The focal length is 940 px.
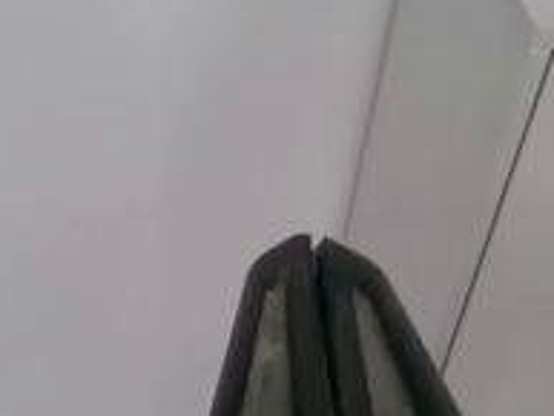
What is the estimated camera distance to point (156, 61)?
71.4cm

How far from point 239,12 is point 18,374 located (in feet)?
1.378

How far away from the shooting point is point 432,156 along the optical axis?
0.559m

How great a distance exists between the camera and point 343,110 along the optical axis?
0.747m

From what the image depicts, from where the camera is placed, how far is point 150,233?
2.625ft

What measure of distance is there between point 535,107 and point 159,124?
376mm

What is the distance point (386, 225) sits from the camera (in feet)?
2.154

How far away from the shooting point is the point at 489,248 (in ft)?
1.563

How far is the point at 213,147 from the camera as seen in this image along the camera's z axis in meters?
0.757

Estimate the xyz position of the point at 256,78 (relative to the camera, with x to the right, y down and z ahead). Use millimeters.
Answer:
(-17, -97, 727)

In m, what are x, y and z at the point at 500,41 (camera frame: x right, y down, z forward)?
(0.105, -0.077, 0.456)

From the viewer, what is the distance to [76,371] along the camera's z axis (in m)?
0.888

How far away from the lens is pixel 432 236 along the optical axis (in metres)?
0.543

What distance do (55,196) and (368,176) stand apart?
0.848 ft

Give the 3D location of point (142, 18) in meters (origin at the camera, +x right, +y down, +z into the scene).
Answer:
(-0.100, -0.137, 0.696)

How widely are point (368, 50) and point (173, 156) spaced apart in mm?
175
